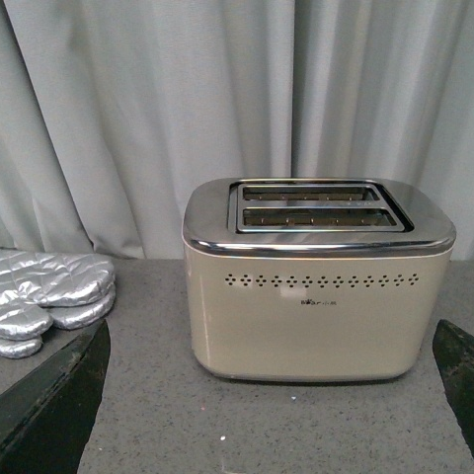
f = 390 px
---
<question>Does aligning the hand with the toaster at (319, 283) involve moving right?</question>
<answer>yes</answer>
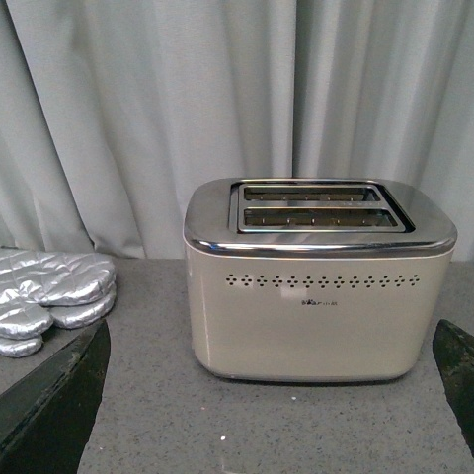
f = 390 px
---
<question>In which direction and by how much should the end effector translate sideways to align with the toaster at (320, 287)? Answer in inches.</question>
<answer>2.7 to the right</answer>
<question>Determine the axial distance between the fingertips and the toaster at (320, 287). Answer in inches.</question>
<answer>7.9</answer>
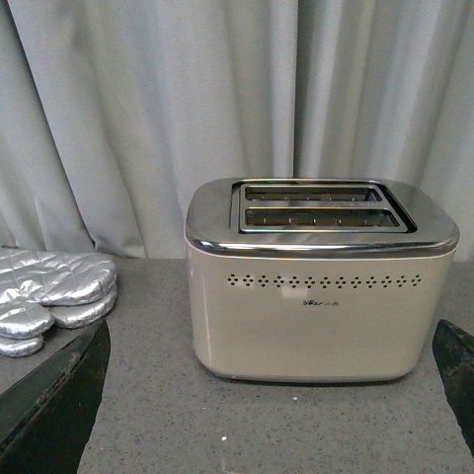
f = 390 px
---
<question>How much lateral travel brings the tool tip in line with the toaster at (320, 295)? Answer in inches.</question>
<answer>2.7 to the right</answer>
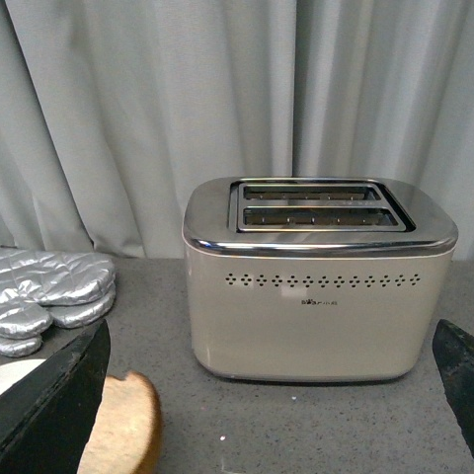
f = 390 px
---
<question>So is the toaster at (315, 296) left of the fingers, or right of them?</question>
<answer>right</answer>
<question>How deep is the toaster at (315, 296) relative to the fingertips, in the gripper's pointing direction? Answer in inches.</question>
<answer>7.9</answer>
